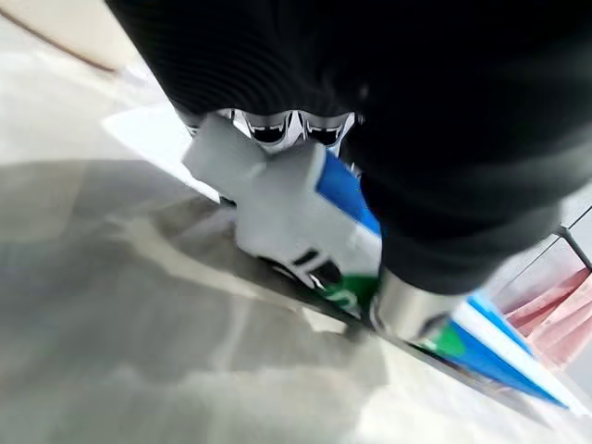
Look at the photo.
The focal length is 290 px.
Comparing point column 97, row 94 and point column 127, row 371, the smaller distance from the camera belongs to point column 127, row 371.
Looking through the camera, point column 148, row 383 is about 6.9 cm away.
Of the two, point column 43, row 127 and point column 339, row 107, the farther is point column 43, row 127.
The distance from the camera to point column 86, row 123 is 14.5 cm.
